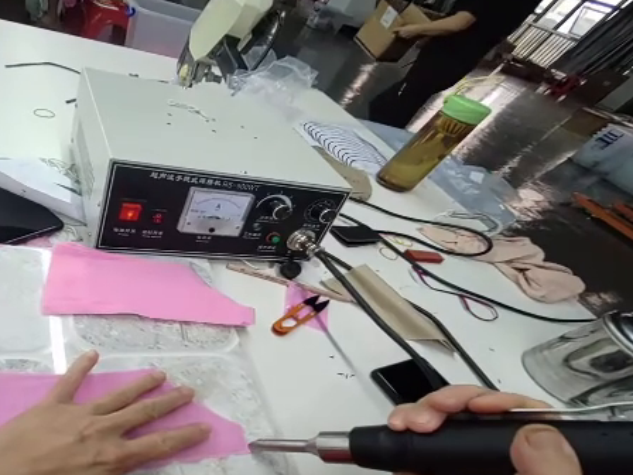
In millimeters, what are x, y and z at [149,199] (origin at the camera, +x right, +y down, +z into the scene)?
(-148, -48, 387)

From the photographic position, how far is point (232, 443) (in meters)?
0.29

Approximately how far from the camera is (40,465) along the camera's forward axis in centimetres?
17.3

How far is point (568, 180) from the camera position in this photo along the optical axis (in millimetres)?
8091

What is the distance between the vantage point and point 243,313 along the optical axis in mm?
404

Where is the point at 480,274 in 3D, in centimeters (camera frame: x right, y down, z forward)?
(22.7, 8.0, 76.7)

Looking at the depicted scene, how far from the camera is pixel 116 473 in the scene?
20.2 centimetres

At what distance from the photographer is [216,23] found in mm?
789

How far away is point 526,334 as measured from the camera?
66.8cm

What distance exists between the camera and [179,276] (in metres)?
0.42

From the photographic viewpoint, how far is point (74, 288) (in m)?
0.32

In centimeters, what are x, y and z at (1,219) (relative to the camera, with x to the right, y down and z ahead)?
(-32.6, -3.3, 40.6)

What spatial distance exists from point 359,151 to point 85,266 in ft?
2.73
